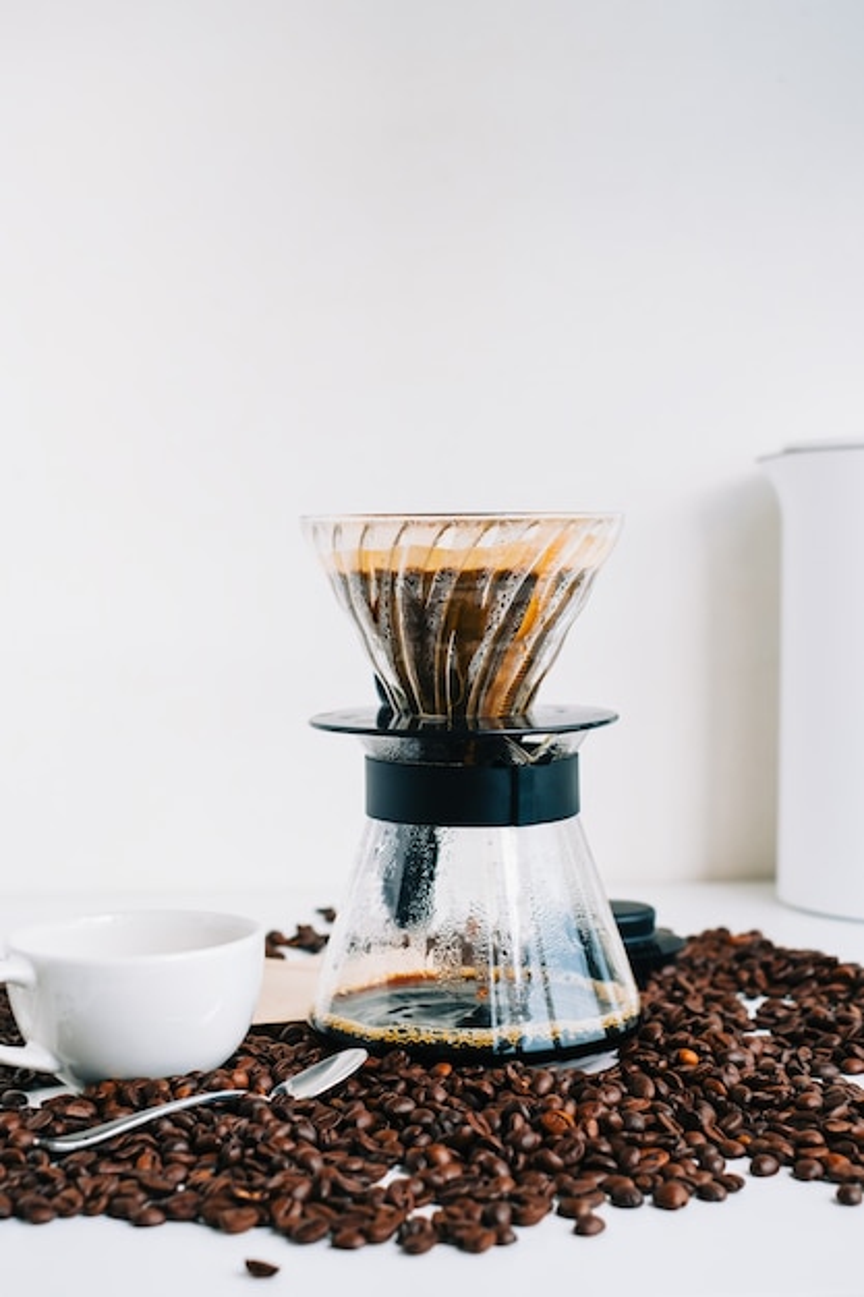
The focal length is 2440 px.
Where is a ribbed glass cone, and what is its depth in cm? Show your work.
Pixel: (461, 601)
Opposite edges: (340, 601), (585, 597)
Span in pixels = √((585 - 340)² + (601 - 597)²) = 245 px
True span ≈ 9.4 cm
Distance = focal length × true span / span in pixels = 2440 × 9.4 / 245 = 93.6 cm
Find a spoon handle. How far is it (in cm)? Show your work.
Pixel: (131, 1121)
Opposite edges: (38, 1146), (247, 1090)
Span in pixels = √((247 - 38)² + (1146 - 1090)²) = 216 px
True span ≈ 7.4 cm
Distance = focal length × true span / span in pixels = 2440 × 7.4 / 216 = 83.6 cm
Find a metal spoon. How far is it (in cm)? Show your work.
Pixel: (289, 1086)
Opposite edges: (40, 1144), (367, 1057)
Span in pixels = √((367 - 40)² + (1144 - 1057)²) = 338 px
True span ≈ 12.5 cm
Distance = focal length × true span / span in pixels = 2440 × 12.5 / 338 = 90.2 cm
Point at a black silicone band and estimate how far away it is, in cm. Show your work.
Pixel: (473, 794)
Opposite edges: (367, 794), (577, 792)
Span in pixels = √((577 - 367)² + (794 - 792)²) = 210 px
True span ≈ 8.0 cm
Distance = focal length × true span / span in pixels = 2440 × 8.0 / 210 = 93.0 cm
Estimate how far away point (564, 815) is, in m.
0.952
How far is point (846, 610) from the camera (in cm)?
121.0
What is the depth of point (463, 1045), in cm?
91.5
